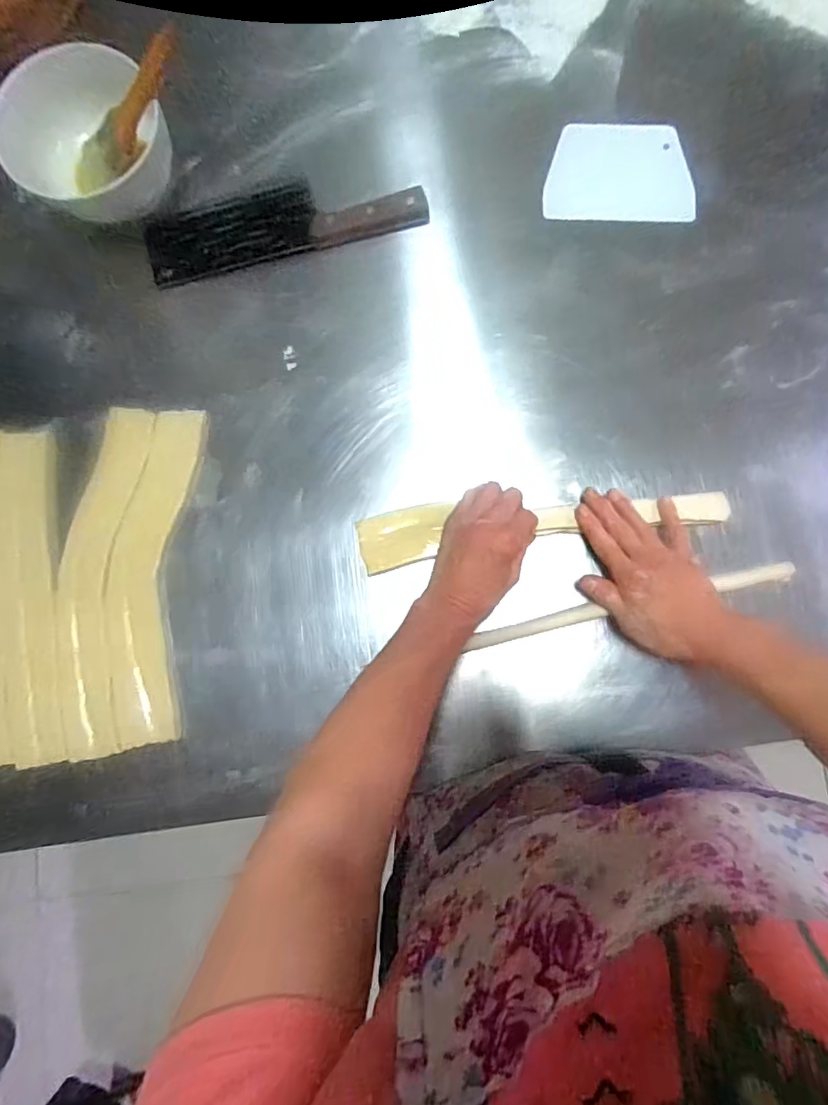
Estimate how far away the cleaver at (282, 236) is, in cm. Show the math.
Opposite edges: (148, 256), (423, 188)
Actual span ≈ 28.3 cm
Apparent span = √((423 - 148)² + (256 - 188)²) = 283 px
Focal length ≈ 560 px
Depth = focal length × actual span / apparent span = 560 × 28.3 / 283 = 56.0 cm
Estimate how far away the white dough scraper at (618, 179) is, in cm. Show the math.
Opposite edges: (542, 189), (696, 192)
Actual span ≈ 15.6 cm
Apparent span = √((696 - 542)² + (192 - 189)²) = 154 px
Depth = focal length × actual span / apparent span = 560 × 15.6 / 154 = 56.7 cm
